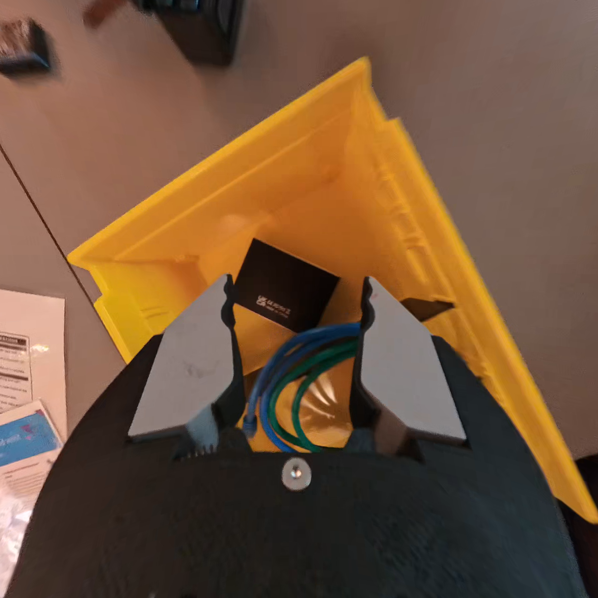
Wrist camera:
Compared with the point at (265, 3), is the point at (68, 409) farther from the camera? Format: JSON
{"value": true}
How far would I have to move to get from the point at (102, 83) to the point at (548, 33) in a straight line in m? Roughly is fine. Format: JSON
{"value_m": 0.40}
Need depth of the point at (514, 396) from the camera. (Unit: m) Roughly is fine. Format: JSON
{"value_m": 0.15}
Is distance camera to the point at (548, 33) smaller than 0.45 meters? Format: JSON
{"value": true}
